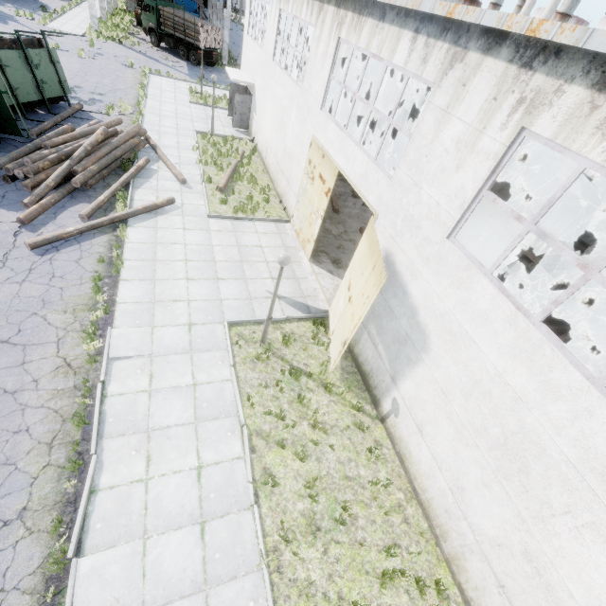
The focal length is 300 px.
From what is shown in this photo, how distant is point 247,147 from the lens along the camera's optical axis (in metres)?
19.9

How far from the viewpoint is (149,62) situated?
93.7 ft

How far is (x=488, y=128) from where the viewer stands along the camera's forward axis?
17.1 feet

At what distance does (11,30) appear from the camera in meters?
24.7

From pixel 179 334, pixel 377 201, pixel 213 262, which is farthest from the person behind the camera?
pixel 213 262

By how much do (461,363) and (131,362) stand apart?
25.5 ft

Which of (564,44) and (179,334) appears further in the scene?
(179,334)

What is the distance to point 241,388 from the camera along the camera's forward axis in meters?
8.08

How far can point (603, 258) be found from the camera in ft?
12.9

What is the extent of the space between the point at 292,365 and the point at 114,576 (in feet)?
18.2

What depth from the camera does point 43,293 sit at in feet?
28.2

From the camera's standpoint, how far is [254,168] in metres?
17.9

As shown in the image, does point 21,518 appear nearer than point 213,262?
Yes

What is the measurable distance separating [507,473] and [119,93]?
28.6 m

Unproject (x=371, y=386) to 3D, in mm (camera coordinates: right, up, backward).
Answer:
(1990, -2429, -8781)

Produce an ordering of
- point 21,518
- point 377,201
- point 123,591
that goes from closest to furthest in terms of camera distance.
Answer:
1. point 123,591
2. point 21,518
3. point 377,201

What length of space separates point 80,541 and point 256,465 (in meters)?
3.28

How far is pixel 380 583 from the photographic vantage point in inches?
234

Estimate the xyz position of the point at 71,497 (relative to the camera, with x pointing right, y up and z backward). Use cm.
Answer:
(-436, -367, -571)

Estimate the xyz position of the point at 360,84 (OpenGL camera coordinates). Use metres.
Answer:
(1.67, 6.37, -8.84)

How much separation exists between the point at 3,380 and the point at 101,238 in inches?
221

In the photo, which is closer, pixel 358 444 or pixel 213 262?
pixel 358 444

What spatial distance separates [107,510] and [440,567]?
22.4 feet
